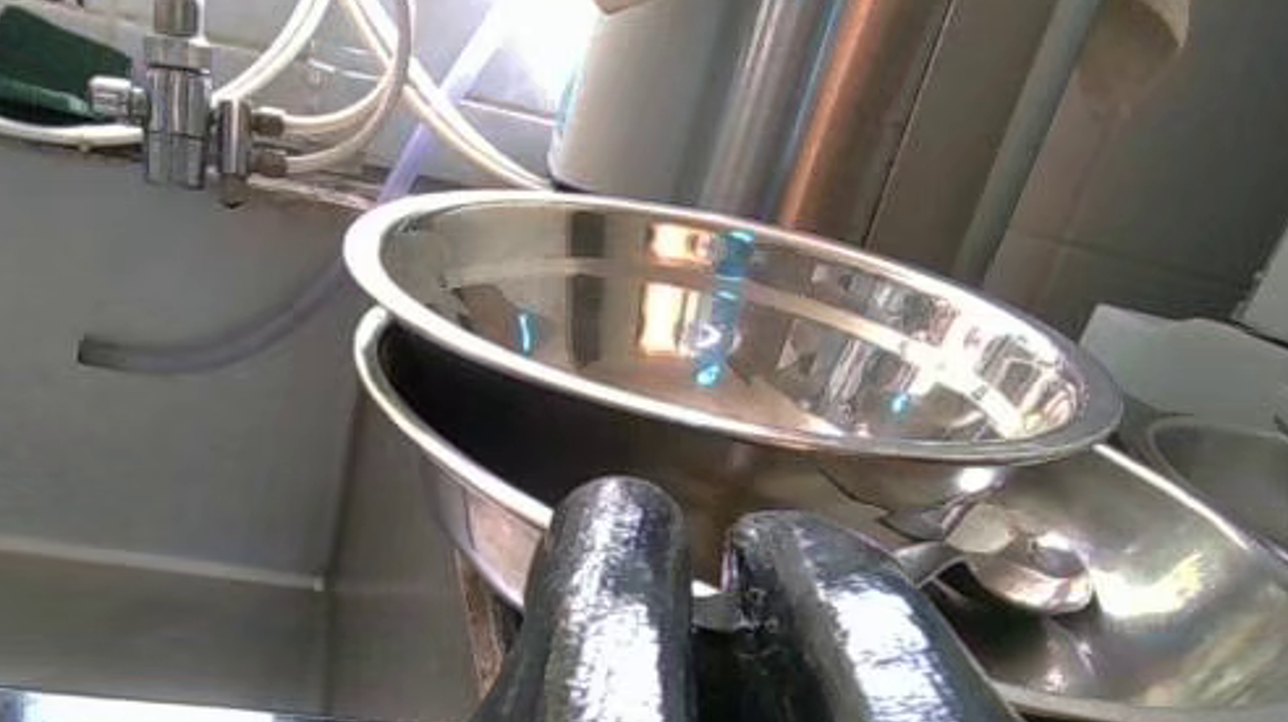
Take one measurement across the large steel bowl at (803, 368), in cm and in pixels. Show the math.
True span ≈ 12.4 cm
Edge pixels: (355, 228), (1072, 452)
Apparent span = √((1072 - 355)² + (452 - 228)²) = 751 px
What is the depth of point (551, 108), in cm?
55.4
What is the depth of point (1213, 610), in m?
0.203
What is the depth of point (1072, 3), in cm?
33.7
